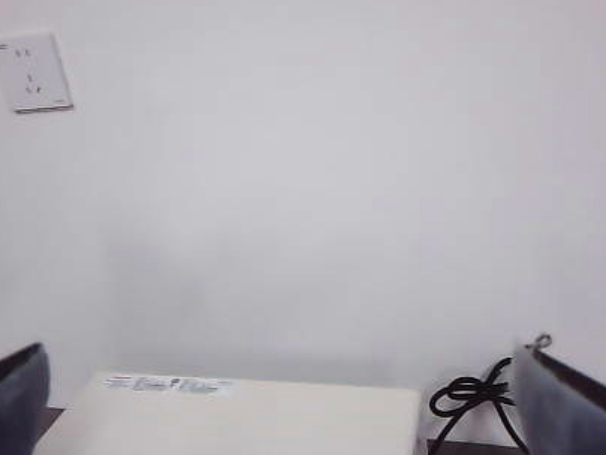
(1) Estimate the camera's range to the spot at pixel [476, 232]. No need to be exact.
Solution: around 0.76 m
(2) How far is the oven at [234, 451] from me, looking through this camera? No need to be exact.
Solution: around 0.61 m
(3) What distance separates the spot at pixel [225, 446] from the spot at pixel [527, 113]? No need to be exact.
Solution: around 0.45 m
(4) which is nearer, the spot at pixel [527, 113] or the spot at pixel [567, 421]
Solution: the spot at pixel [567, 421]
(5) How far away does the spot at pixel [361, 114] sit from the point where this was shot? No need to be exact.
Solution: around 0.75 m
(6) Tell me the distance from the viewpoint to the spot at pixel [546, 452]. No need to be exact.
Solution: around 0.09 m
(7) Let me know the depth of the spot at pixel [525, 68]. No need to be exact.
Solution: around 0.69 m
(8) How far is the spot at pixel [225, 446] from me, looking through this camera? No need to be exact.
Solution: around 0.62 m
